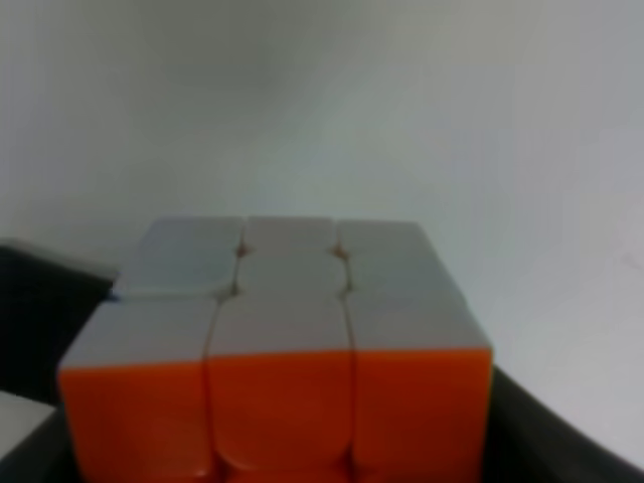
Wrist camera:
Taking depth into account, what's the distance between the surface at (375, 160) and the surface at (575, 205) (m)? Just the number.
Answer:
0.094
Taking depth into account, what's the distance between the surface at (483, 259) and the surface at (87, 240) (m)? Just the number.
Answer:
0.205
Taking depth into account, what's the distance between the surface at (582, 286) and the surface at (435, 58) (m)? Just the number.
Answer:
0.126
